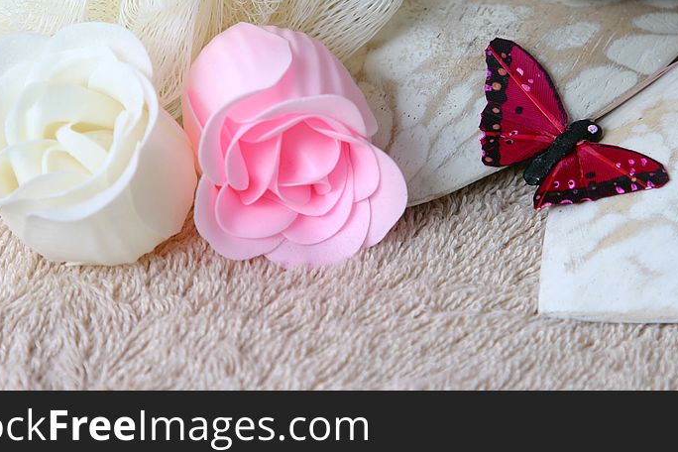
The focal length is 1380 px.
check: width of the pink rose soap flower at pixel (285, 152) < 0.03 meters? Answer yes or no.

no

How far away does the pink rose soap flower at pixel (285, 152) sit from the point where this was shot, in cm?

26.2 centimeters

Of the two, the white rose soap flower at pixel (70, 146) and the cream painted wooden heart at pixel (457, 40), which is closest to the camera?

the white rose soap flower

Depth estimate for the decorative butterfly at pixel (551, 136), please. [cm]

27.5 centimeters

